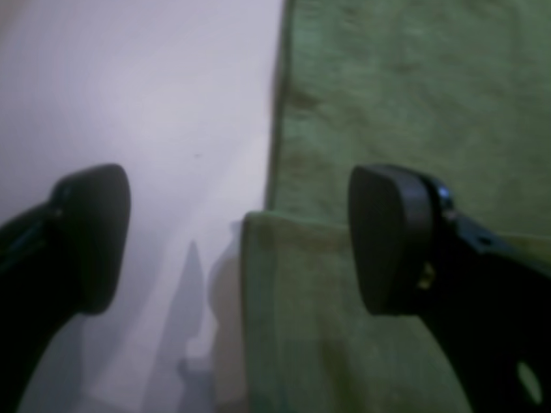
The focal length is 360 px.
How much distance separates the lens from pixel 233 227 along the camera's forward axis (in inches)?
7.24

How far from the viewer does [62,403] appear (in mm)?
168

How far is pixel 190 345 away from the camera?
0.580 ft

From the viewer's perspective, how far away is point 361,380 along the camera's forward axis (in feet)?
0.58

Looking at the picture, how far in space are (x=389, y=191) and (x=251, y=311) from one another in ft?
0.38

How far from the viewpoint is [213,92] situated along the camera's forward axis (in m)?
0.19

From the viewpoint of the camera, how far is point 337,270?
186mm

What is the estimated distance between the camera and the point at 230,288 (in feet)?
0.59

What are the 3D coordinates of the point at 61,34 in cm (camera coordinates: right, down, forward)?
(-11.8, -9.5, 18.4)

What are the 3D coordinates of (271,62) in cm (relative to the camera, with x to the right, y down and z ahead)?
(-0.3, -7.9, 19.5)

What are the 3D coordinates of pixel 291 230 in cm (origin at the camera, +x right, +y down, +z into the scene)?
(0.8, 1.2, 18.5)

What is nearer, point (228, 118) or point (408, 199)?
point (408, 199)

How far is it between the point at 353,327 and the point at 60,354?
0.15m

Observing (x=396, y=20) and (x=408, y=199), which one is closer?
(x=408, y=199)

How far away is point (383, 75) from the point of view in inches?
7.93

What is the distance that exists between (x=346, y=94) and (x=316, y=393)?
154mm

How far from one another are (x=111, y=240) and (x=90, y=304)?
0.02 m

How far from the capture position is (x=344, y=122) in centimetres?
19.6

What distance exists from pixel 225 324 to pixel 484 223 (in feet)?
0.49

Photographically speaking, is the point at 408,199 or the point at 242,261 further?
the point at 242,261

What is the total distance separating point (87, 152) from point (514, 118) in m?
0.24
